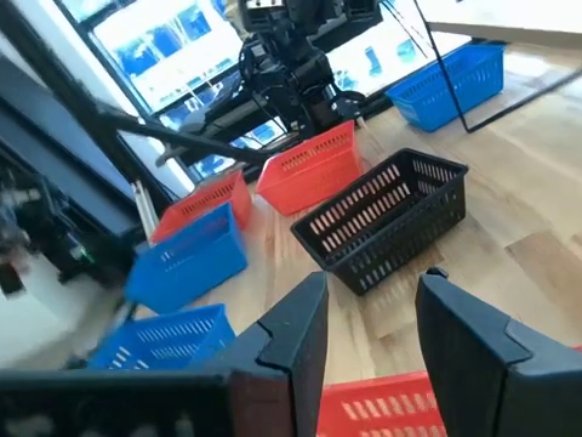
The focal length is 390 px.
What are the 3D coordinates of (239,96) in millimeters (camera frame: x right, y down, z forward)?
(-148, -362, 1188)

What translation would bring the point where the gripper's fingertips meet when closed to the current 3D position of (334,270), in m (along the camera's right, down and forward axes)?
(0.013, 0.024, 0.216)

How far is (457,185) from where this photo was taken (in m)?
0.332

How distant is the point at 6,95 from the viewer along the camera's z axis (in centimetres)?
204.9

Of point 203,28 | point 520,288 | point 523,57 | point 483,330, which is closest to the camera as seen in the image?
point 483,330

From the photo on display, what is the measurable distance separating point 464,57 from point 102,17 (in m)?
2.422

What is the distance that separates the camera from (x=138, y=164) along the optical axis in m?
0.756

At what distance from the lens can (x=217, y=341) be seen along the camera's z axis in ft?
1.112

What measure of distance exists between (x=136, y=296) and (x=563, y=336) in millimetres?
447

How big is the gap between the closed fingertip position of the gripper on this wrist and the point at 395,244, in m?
0.237

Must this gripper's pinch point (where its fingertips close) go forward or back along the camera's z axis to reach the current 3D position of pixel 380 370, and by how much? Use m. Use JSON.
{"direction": "forward", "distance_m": 0.174}

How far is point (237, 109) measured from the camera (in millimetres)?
1157

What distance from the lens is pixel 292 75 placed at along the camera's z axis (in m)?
0.680

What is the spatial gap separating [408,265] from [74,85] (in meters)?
0.618

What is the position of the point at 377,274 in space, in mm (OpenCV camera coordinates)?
(78, 50, 342)

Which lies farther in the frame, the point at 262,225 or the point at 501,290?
the point at 262,225

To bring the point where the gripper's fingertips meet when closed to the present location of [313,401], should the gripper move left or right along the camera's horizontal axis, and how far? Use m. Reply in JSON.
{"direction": "left", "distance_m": 0.018}

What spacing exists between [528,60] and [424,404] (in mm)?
593

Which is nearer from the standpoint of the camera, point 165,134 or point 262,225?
point 262,225

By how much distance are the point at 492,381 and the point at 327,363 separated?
26.9 cm

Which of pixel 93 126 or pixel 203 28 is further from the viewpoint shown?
pixel 203 28

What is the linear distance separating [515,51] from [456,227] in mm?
445

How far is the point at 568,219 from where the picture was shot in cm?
29.5

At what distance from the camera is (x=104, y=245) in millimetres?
869

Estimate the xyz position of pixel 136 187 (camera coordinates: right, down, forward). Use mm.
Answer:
(-283, -57, 763)

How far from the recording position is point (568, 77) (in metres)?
0.468

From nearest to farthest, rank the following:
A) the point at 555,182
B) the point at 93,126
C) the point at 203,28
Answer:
the point at 555,182
the point at 93,126
the point at 203,28
